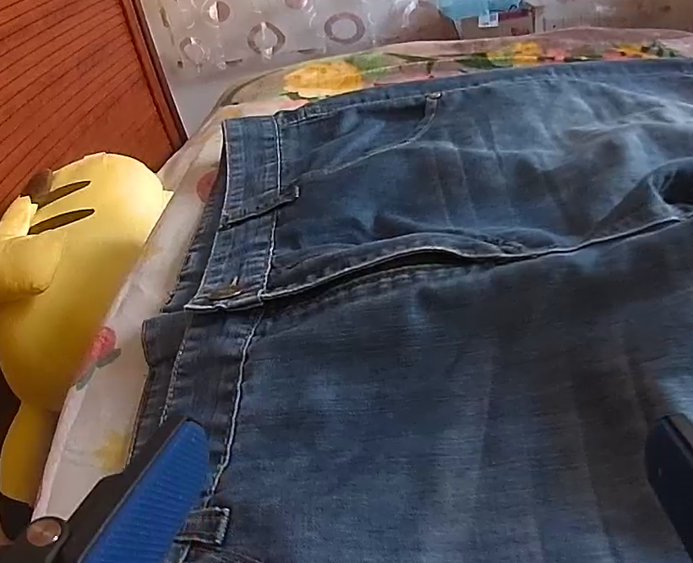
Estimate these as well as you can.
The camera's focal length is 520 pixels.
Measured from the camera, pixel column 299, row 505 is 0.18 m away.
Between pixel column 299, row 505 and pixel column 346, row 325, the distance is 0.08 m.
The distance of pixel column 401, row 504 from pixel column 33, row 305 is about 0.46 m.
The segment joining pixel column 380, row 97 and pixel column 609, row 24 has a length of 1.97 m.
Pixel column 199, row 132 sits 1.23 m from the camera.
From the lens, pixel column 401, row 504 is about 0.17 m away.
